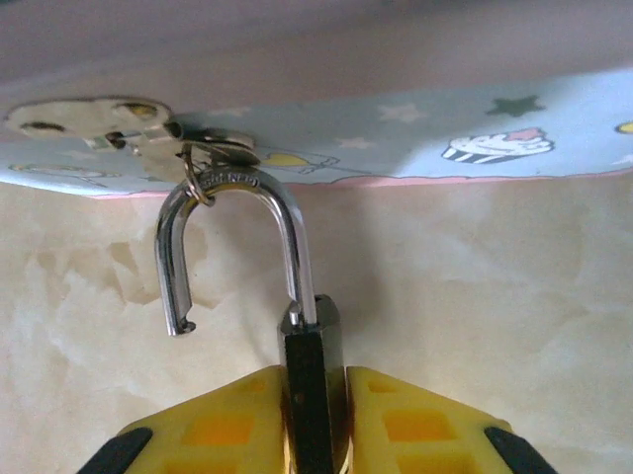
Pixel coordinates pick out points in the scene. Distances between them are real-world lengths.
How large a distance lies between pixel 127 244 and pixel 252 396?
0.079m

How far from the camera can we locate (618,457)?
79mm

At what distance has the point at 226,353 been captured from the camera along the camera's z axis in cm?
11.3

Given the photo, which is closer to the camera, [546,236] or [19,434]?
[546,236]

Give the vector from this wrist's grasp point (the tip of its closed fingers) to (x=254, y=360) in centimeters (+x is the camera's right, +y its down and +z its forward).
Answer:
(-1.8, -0.1, 1.7)

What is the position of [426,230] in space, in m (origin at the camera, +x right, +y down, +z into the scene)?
(0.027, -0.003, 0.095)

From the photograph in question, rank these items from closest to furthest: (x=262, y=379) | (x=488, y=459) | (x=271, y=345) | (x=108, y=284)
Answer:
(x=488, y=459) < (x=262, y=379) < (x=271, y=345) < (x=108, y=284)

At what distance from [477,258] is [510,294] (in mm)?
11

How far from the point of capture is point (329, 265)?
0.104m

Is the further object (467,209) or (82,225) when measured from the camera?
(82,225)

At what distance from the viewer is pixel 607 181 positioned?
8.2 centimetres

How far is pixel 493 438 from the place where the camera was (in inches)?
2.39

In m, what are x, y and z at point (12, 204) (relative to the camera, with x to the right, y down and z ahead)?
(-0.119, -0.014, 0.151)

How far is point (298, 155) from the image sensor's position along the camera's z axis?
0.239 feet

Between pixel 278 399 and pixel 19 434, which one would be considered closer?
pixel 278 399

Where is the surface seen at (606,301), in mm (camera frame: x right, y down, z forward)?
(61, 13, 81)

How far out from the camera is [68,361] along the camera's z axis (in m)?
0.136

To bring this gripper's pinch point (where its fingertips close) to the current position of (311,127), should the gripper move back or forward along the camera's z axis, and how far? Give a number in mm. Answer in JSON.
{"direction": "back", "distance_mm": 34}

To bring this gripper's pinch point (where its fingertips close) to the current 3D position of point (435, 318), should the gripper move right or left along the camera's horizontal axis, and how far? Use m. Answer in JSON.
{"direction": "right", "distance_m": 0.028}

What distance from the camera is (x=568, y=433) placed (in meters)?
0.083

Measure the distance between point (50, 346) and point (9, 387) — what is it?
28mm

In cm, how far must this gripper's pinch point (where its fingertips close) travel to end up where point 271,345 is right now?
2.1

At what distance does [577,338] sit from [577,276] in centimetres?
1.3

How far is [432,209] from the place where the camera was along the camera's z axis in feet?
0.312

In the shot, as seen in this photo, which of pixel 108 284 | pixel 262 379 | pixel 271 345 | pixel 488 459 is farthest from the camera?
pixel 108 284

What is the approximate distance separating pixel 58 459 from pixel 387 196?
0.144m
